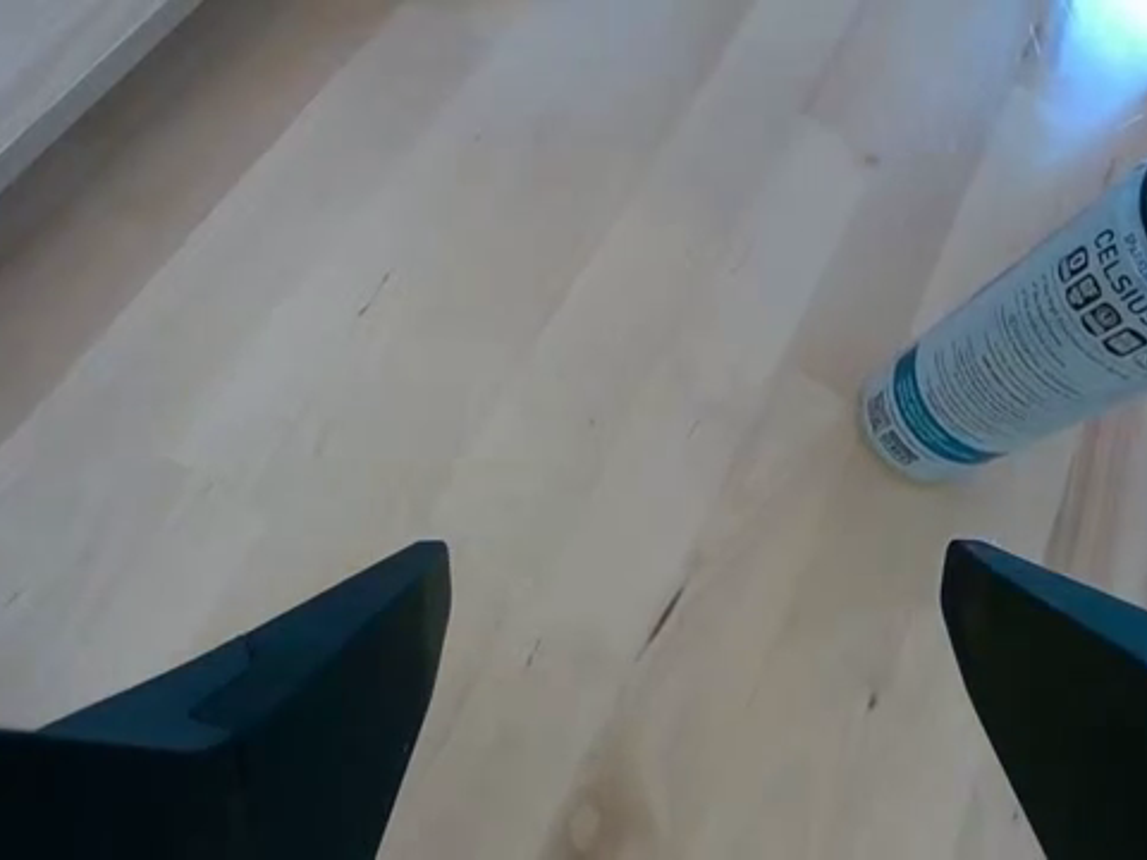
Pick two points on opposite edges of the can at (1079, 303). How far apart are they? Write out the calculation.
Actual size ≈ 5.2 cm
Edge pixels: (1044, 240), (1130, 394)
Size in pixels = √((1130 - 1044)² + (394 - 240)²) = 176 px
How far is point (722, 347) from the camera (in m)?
0.334
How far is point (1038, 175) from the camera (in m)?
0.399
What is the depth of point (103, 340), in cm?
28.5
